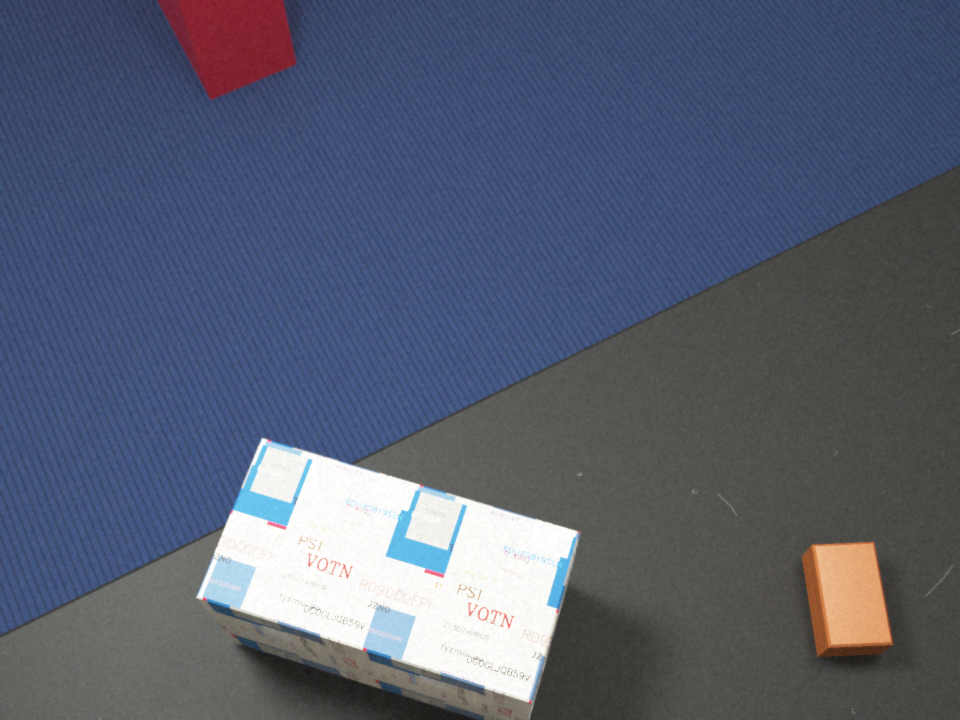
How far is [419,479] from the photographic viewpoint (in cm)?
54.6

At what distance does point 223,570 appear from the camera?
0.45 metres

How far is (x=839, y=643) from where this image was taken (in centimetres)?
49.5

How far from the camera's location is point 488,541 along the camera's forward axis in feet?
1.50

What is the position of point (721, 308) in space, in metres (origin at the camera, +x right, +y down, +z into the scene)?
(0.114, -0.024, 0.582)

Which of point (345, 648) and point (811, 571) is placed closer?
point (345, 648)

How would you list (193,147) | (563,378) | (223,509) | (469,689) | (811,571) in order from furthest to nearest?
(193,147)
(223,509)
(563,378)
(811,571)
(469,689)

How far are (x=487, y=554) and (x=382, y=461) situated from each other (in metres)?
0.11

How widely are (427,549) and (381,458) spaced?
10.2 cm

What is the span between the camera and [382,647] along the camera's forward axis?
1.441ft

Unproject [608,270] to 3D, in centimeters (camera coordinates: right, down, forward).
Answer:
(15.4, -10.8, 148.3)

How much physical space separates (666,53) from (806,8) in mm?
206

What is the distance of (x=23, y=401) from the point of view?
141.2cm

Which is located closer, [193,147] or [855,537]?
[855,537]

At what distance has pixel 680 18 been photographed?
164.5 cm

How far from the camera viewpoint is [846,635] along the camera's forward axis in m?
0.50

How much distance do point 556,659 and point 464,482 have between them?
0.284 ft
